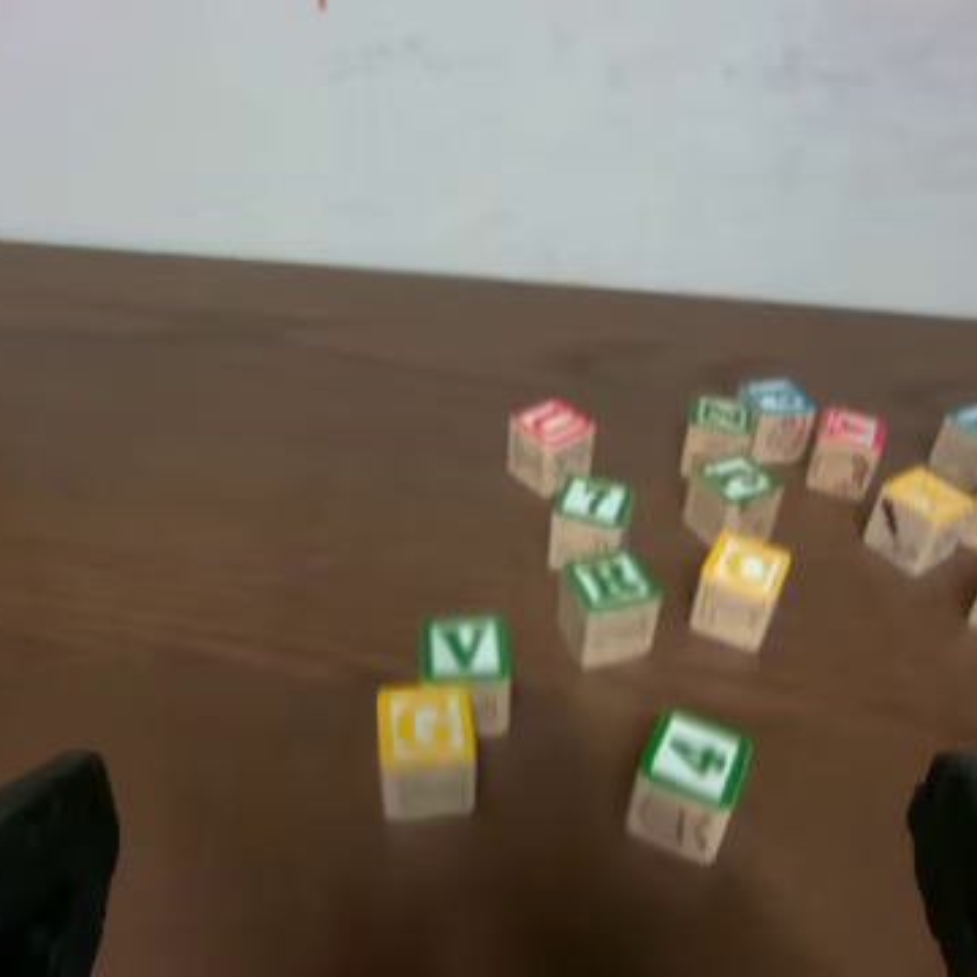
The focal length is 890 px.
Operator: How far apart are the fingertips and the yellow-faced cube at <747, 568> (centimetres)? Tell me briefly.
Robot: Distance is 26.9 centimetres.
